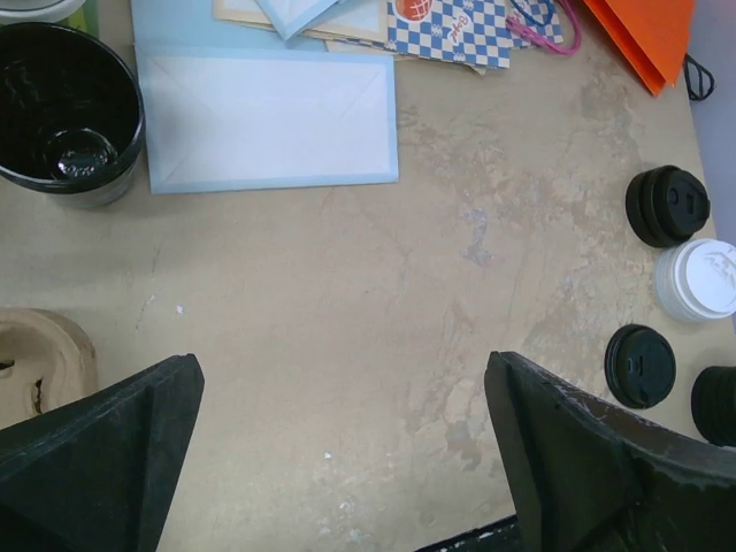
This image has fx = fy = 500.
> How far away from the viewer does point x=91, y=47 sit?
approx. 0.272 m
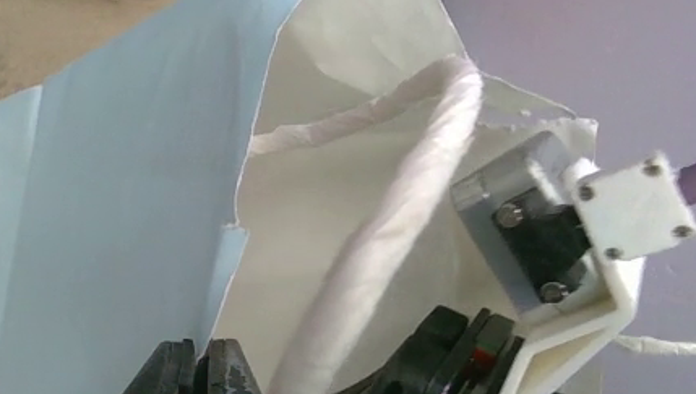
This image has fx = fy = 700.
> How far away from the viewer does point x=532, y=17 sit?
approx. 0.645 m
